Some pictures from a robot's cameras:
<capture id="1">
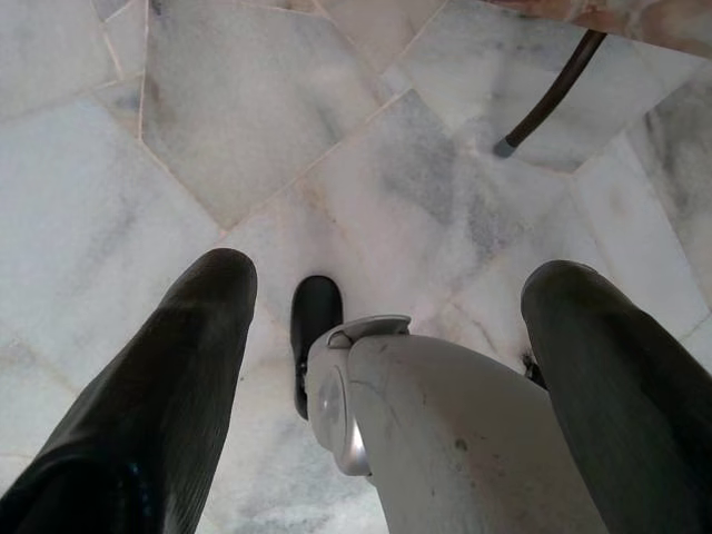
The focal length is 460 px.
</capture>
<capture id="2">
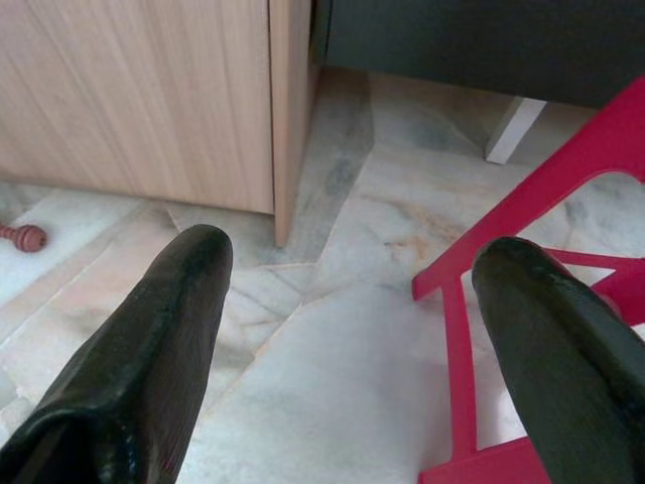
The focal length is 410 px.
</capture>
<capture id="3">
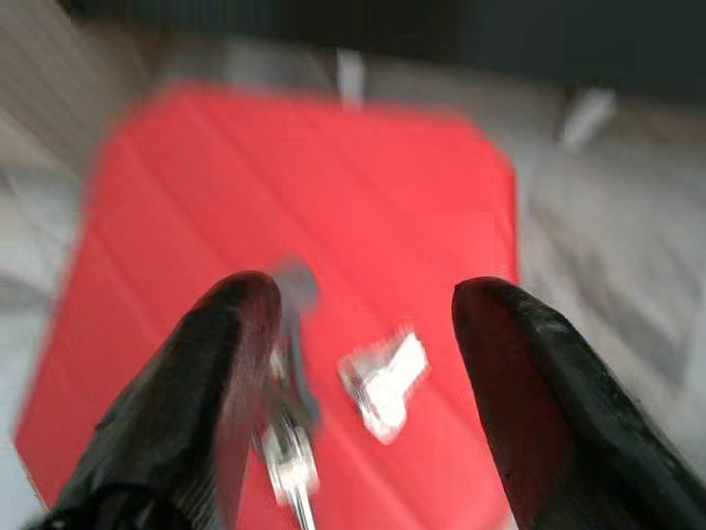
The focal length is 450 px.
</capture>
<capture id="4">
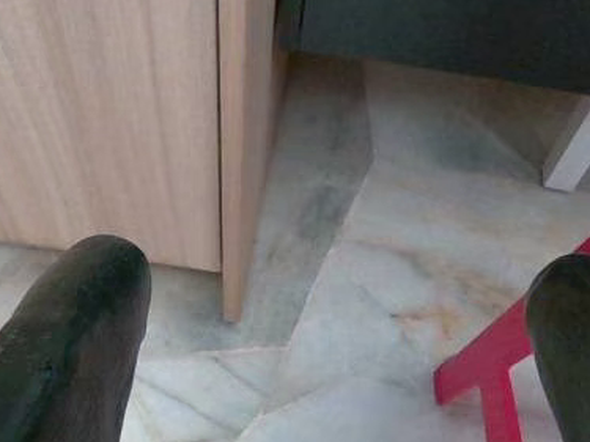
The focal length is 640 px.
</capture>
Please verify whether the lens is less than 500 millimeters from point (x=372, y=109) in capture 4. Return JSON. {"estimate": false}
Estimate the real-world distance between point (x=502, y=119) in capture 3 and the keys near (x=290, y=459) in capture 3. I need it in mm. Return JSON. {"estimate_mm": 795}
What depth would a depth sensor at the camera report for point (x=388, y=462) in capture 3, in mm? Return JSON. {"estimate_mm": 224}
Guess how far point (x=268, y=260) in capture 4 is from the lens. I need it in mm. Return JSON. {"estimate_mm": 717}
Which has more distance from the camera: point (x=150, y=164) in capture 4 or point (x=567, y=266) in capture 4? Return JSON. {"estimate": "point (x=150, y=164) in capture 4"}
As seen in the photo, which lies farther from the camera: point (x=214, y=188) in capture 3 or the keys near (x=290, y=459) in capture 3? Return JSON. {"estimate": "point (x=214, y=188) in capture 3"}
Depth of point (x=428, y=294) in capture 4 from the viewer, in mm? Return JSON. {"estimate_mm": 711}
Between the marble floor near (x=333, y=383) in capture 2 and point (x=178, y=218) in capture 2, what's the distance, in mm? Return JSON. {"estimate_mm": 358}
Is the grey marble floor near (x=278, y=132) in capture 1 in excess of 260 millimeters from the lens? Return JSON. {"estimate": true}
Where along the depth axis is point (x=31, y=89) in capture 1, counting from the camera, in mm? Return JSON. {"estimate_mm": 590}
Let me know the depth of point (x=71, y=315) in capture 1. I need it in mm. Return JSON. {"estimate_mm": 593}
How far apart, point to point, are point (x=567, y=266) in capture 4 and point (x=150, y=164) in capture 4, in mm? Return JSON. {"estimate_mm": 415}
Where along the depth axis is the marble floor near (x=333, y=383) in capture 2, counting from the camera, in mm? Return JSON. {"estimate_mm": 560}
